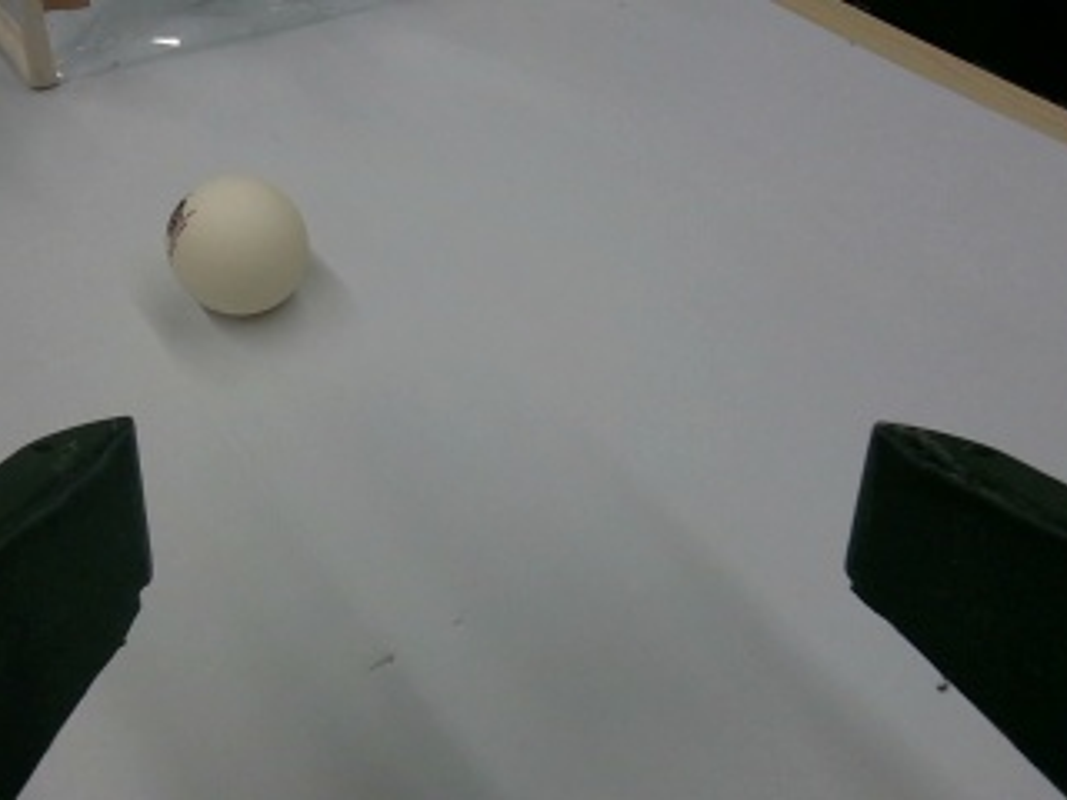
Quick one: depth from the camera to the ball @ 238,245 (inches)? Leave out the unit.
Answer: 7.6
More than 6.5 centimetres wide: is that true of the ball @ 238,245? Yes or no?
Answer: no
